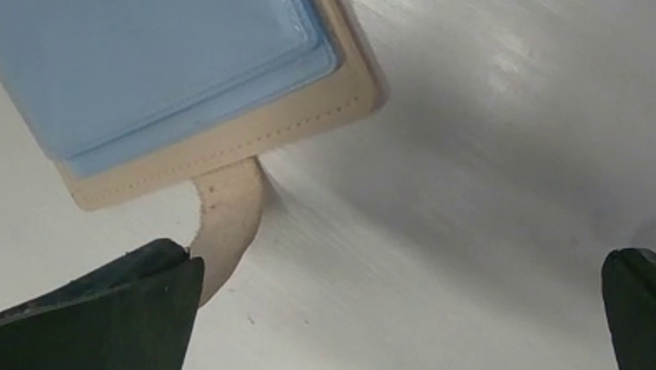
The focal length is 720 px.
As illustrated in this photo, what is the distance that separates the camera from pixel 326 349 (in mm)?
207

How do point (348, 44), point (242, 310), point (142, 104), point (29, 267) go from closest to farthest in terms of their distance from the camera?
1. point (348, 44)
2. point (142, 104)
3. point (242, 310)
4. point (29, 267)

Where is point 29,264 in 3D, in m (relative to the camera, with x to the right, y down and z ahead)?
(-0.097, 0.026, 0.248)

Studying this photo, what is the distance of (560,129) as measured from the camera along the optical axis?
0.485ft

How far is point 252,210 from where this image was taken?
0.19m

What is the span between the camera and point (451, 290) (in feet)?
0.59

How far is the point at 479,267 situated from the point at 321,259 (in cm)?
4.3

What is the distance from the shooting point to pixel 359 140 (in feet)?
0.56

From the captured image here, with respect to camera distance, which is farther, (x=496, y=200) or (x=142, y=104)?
(x=142, y=104)

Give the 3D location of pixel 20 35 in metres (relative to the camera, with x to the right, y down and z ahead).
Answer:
(-0.080, -0.040, 0.199)

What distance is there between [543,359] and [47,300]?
11.8cm

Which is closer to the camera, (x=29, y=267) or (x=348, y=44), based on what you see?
(x=348, y=44)

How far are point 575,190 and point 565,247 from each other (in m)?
0.01

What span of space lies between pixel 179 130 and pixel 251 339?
0.223 feet

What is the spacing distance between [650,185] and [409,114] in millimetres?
54

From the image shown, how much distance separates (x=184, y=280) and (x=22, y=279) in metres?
0.13

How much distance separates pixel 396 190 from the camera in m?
0.17

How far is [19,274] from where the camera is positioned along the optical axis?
253 millimetres

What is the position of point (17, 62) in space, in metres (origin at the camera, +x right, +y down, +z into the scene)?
(-0.082, -0.033, 0.203)

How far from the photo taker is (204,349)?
23.0cm

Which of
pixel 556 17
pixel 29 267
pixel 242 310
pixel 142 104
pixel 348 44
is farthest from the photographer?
pixel 29 267

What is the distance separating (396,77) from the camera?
0.523ft

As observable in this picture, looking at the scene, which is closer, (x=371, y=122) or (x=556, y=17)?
(x=556, y=17)
